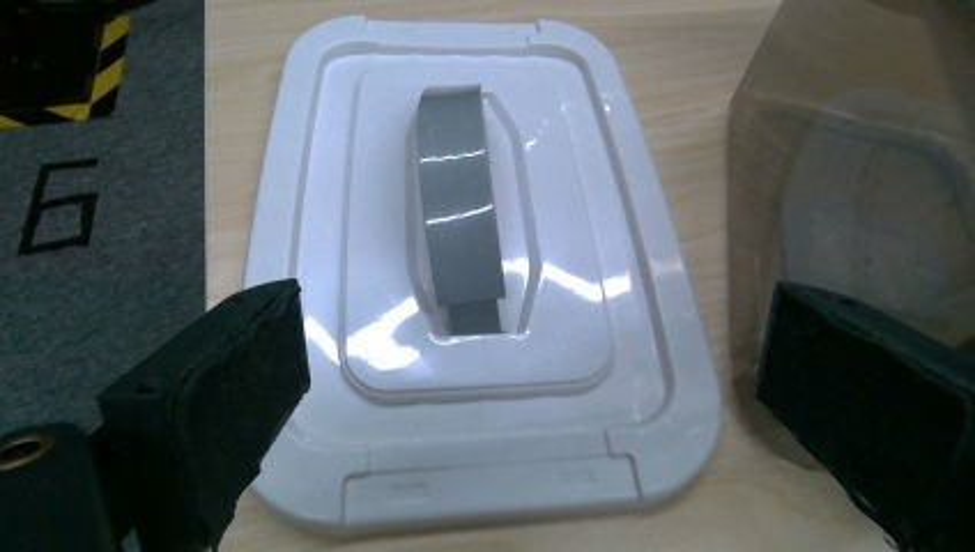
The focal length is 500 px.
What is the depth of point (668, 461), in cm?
16.3
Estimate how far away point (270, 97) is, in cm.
24.2
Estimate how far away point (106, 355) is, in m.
0.790
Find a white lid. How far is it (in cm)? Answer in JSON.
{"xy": [479, 265], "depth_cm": 16.9}
